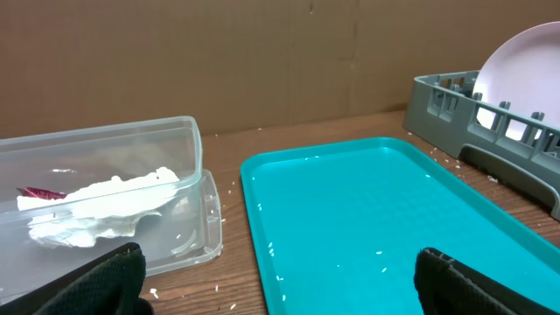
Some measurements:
The approach-axis offset between the TCP and the teal tray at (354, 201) is 0.255 meters.
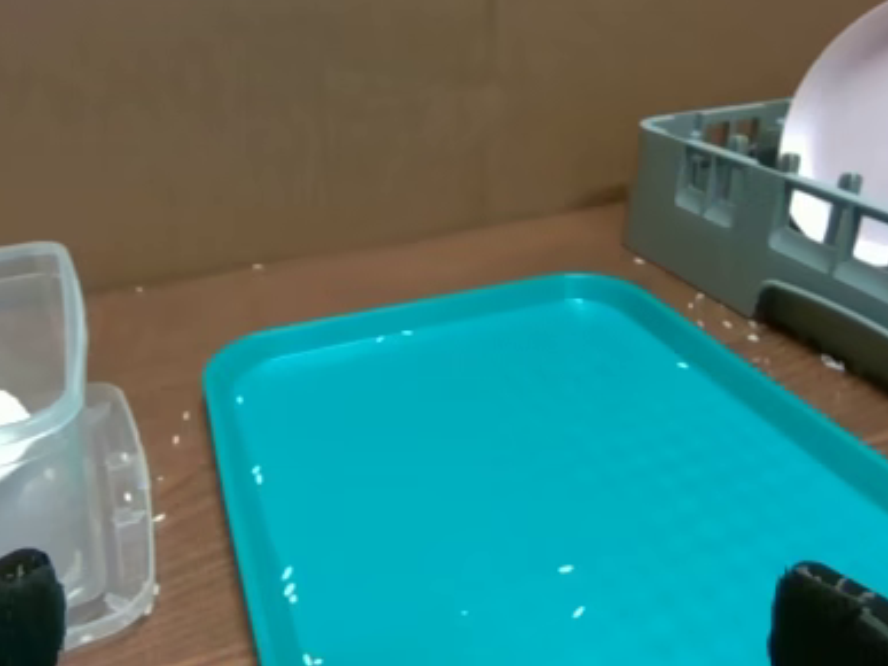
The approach-axis offset between the TCP and the teal tray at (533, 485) is 0.228 meters.
